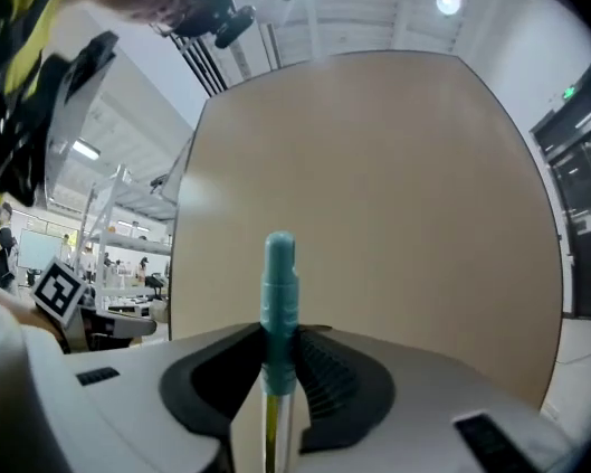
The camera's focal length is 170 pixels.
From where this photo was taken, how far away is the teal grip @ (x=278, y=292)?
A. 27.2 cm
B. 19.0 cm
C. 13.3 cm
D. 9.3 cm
D
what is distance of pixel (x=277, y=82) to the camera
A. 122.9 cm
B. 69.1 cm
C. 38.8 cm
C
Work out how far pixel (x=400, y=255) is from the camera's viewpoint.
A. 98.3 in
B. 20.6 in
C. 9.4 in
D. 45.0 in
C
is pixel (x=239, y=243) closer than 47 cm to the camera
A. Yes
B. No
A
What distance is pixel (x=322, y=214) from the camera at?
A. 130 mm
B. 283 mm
B
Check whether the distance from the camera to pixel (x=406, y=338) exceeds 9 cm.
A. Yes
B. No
A
